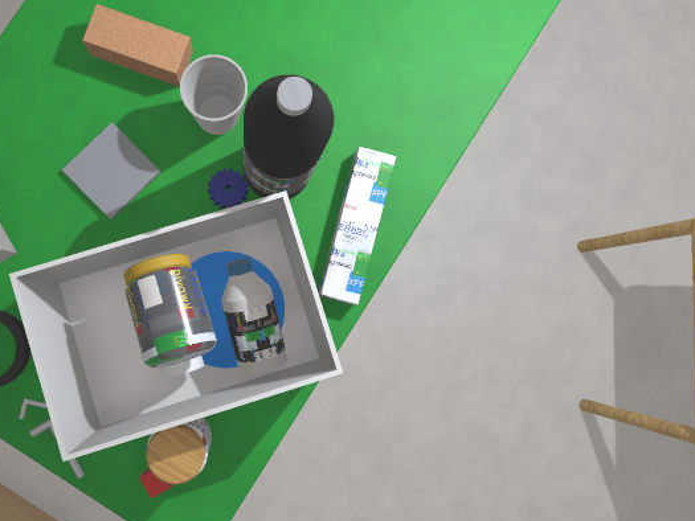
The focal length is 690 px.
(1) Which of the cup @ (215, 93) and the point at (355, 336) is at the front, depth-wise?
Solution: the cup @ (215, 93)
(2) please estimate depth for the bottle @ (285, 134)
Solution: 62.6 cm
(3) I'd like to know which is nearer the camera: the point at (180, 475) or the point at (608, 72).
Solution: the point at (180, 475)
(4) What's the camera depth reading for the point at (330, 401)?
Solution: 162.7 cm
(5) Along the viewing direction, how far away is the point at (69, 266)?
Solution: 72.0 cm
(6) Where along the depth axis is the point at (89, 229), counting from the camera?
Solution: 85.1 cm
